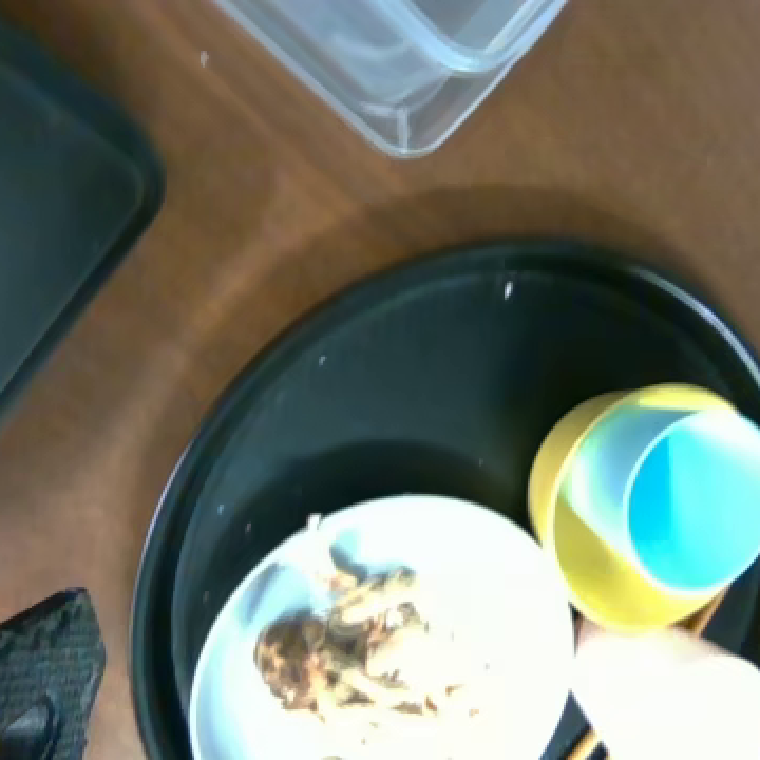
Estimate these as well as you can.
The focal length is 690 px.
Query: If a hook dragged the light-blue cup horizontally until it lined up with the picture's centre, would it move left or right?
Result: left
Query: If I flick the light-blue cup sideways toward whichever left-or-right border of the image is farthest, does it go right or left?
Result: left
